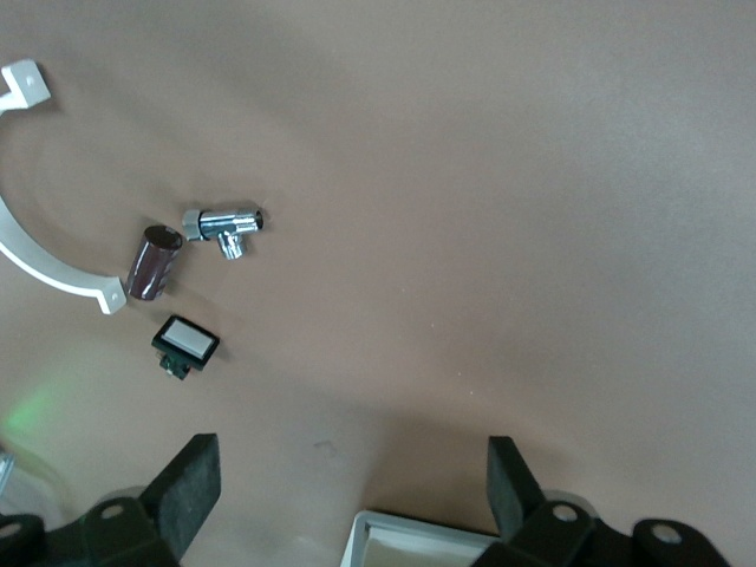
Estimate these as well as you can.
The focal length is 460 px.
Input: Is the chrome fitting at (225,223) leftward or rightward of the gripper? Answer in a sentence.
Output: The side of the gripper that the chrome fitting at (225,223) is on is the left.
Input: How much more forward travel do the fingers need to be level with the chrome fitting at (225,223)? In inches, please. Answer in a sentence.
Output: Only counting the approach direction, the chrome fitting at (225,223) is forward of the fingertip plane by 7.5 in.
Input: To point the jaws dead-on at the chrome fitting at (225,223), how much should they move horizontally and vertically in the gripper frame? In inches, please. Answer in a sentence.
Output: To center the chrome fitting at (225,223) on the tool axis, the gripper moves 4.3 in to the left and 3.7 in up.
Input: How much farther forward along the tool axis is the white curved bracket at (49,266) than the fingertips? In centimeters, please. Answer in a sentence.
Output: The approach depth from the fingertips to the white curved bracket at (49,266) is about 23.5 cm.
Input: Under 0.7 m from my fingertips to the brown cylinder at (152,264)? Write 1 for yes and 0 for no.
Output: 1
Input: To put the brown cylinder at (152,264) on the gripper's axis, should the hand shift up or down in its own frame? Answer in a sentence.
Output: In the gripper's frame, pointing straight at the brown cylinder at (152,264) requires the gripper to move up.
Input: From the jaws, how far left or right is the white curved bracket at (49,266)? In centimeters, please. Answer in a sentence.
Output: Seen from the wrist camera, the white curved bracket at (49,266) is offset from the fingertips by 27.9 cm to the left.
